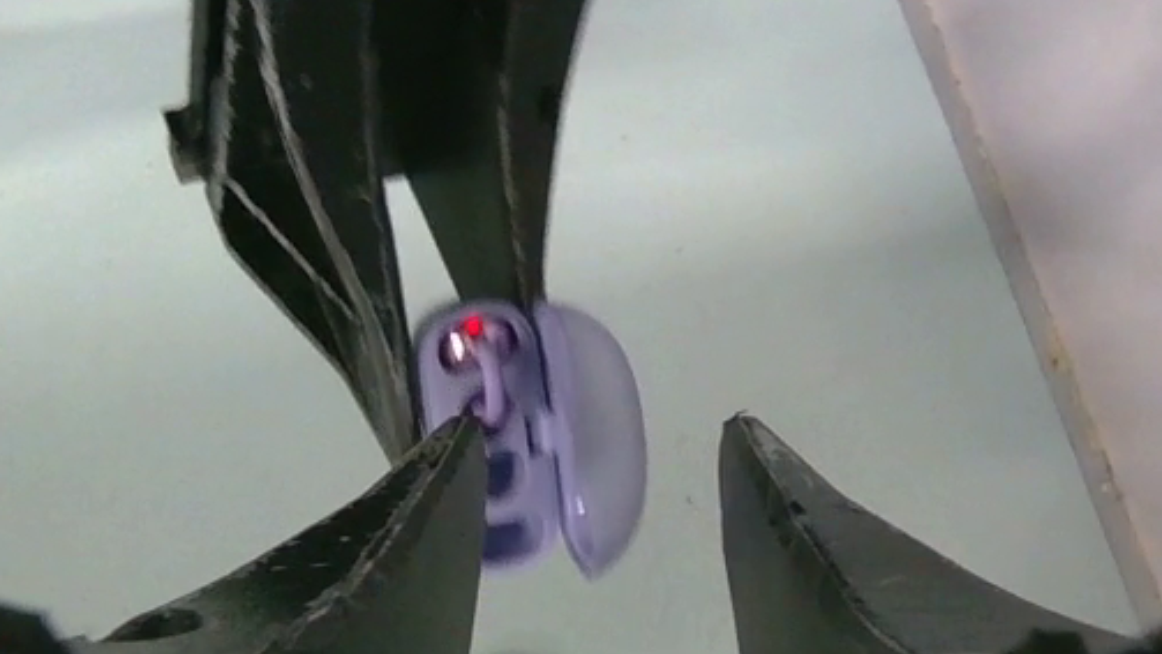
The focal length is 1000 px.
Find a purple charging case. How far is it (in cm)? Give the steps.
Location: (567, 437)
Edge pixels: (531, 313), (531, 562)
Span in pixels = 562 − 313 = 249 px
True span ≈ 5.7 cm
Depth = focal length × true span ÷ span in pixels = 1000 × 5.7 ÷ 249 = 22.9 cm
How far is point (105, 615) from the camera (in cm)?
45.7
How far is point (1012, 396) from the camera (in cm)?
60.7
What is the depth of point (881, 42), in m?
0.664
